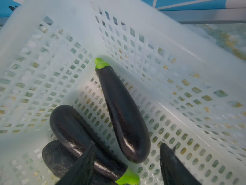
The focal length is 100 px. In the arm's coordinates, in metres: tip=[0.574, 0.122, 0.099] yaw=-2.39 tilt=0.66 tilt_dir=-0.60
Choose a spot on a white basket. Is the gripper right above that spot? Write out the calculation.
White basket: at (19, 66)
Spot straight below the gripper: (129, 139)
Error right in the picture: about -0.130 m
Error up in the picture: about 0.081 m
Picture right, in the arm's axes = (cos(yaw), sin(yaw)) = (cos(-2.39), sin(-2.39)) = (-0.731, -0.683)
Picture up, in the arm's axes = (-sin(yaw), cos(yaw)) = (0.683, -0.731)
Move = error right * picture right + error up * picture up = -0.130 * (-0.731, -0.683) + 0.081 * (0.683, -0.731) = (0.150, 0.030) m
New position = tip + move = (0.574, 0.122) + (0.150, 0.030) = (0.724, 0.152) m
Distance to move = sqrt(0.150^2 + 0.030^2) = 0.153 m
Lined up (within 0.02 m)? 0.153 >= 0.02, so no
